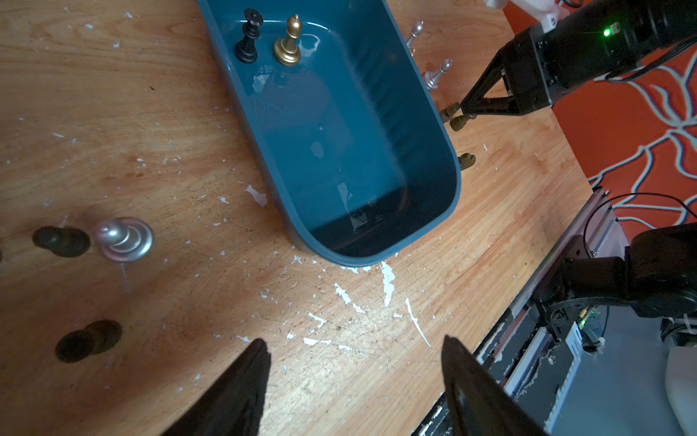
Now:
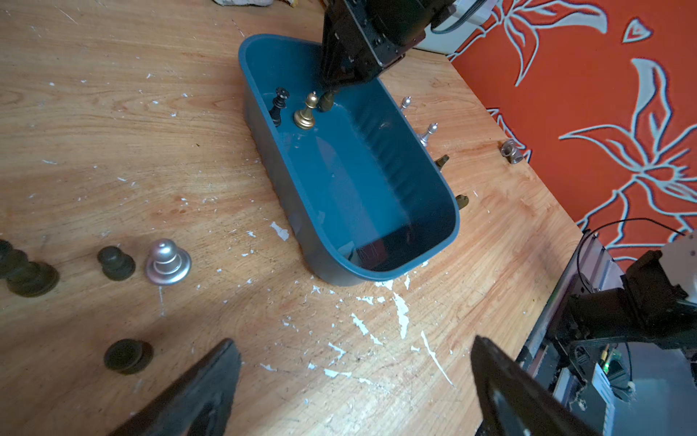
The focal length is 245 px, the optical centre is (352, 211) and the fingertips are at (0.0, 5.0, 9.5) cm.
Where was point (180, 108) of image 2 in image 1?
[124, 35]
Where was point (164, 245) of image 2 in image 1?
[110, 228]
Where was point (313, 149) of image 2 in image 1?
[298, 93]
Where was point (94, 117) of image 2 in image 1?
[8, 49]
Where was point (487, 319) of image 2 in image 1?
[475, 284]
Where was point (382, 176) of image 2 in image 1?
[380, 128]
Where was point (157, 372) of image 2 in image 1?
[128, 348]
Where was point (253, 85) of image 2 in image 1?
[208, 15]
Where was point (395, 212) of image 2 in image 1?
[390, 172]
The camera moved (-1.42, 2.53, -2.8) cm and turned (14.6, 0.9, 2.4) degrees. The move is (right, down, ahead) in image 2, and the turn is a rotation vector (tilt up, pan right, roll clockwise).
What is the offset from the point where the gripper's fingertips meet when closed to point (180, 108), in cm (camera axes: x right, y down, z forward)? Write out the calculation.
In image 1: (124, 35)
Lens distortion: small
Corrected for the turn = (124, 35) rotated by (-14.6, -0.9, -2.4) degrees = (141, 123)
Disparity in x = 141 − 180 = -39 px
Pixels from centre = 141 − 352 = -211 px
Depth = (focal length × move right − pixels from centre × move ahead) / disparity = (245 × (-1.42) − (-211) × (-2.8)) / (-39) = (-347.9 − 590.8) / (-39) = -938.7 / (-39) = 24.1 cm
Right of the camera ≈ -17.1 cm
Down from the camera ≈ -9.5 cm
From the fingertips = (right, down, depth) − fingertips = (-17.1, -9.5, 24.1) − (0.0, 5.0, 9.5) = (-17.1, -14.5, 14.6) cm
Between the fingers? no
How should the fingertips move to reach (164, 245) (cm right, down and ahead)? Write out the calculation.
In image 1: (110, 228)
Lens distortion: small
Corrected for the turn = (110, 228) rotated by (-14.6, -0.9, -2.4) degrees = (90, 305)
Disparity in x = 90 − 164 = -74 px
Pixels from centre = 90 − 352 = -262 px
Depth = (focal length × move right − pixels from centre × move ahead) / disparity = (245 × (-1.42) − (-262) × (-2.8)) / (-74) = (-347.9 − 733.6) / (-74) = -1081.5 / (-74) = 14.6 cm
Right of the camera ≈ -11.3 cm
Down from the camera ≈ 1.9 cm
From the fingertips = (right, down, depth) − fingertips = (-11.3, 1.9, 14.6) − (0.0, 5.0, 9.5) = (-11.3, -3.1, 5.1) cm
Between the fingers? no
